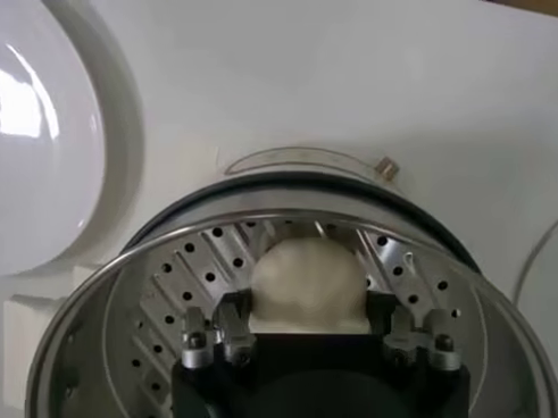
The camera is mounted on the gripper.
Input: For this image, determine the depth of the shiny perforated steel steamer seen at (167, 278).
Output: 26.0 cm.
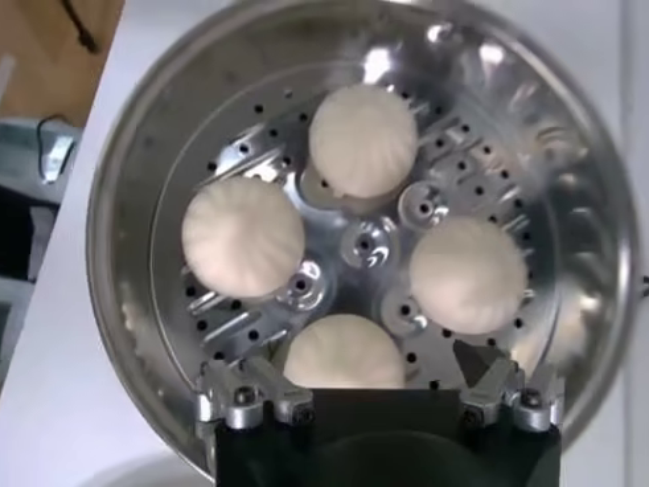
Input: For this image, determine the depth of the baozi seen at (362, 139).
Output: 28.0 cm.
